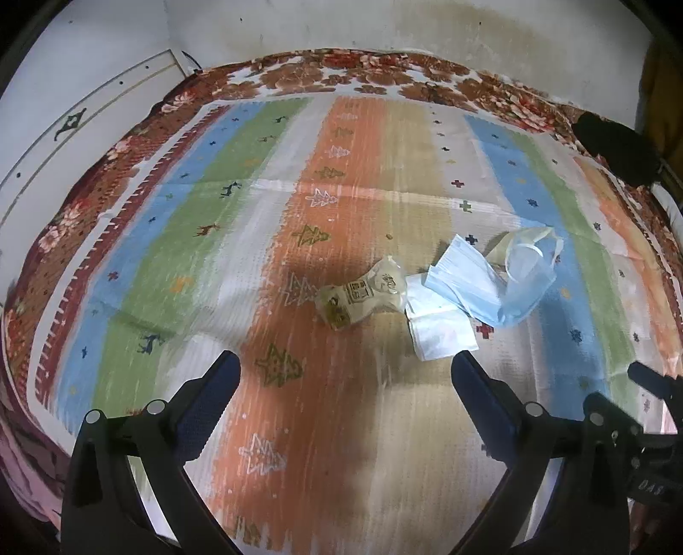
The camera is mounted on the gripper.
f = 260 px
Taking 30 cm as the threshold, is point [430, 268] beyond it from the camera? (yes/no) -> no
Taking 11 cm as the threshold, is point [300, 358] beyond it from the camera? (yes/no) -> yes
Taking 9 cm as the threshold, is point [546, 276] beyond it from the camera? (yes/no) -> yes
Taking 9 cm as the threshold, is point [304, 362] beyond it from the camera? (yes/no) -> yes
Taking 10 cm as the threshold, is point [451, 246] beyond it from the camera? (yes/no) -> yes
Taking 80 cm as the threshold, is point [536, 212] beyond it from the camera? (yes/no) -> no
